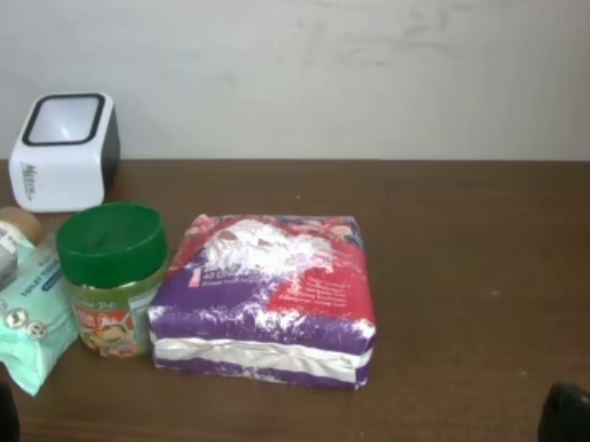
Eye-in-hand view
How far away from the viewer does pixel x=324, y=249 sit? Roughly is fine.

13 inches

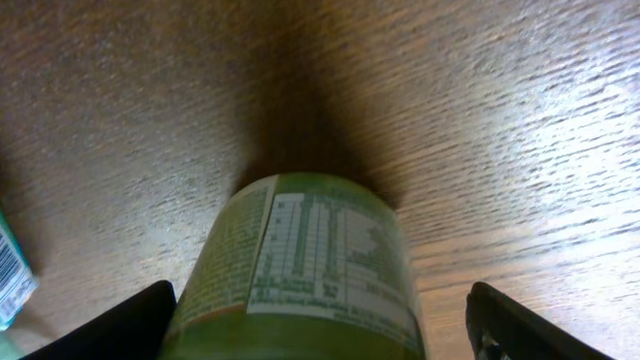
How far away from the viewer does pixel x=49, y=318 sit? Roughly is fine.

7 inches

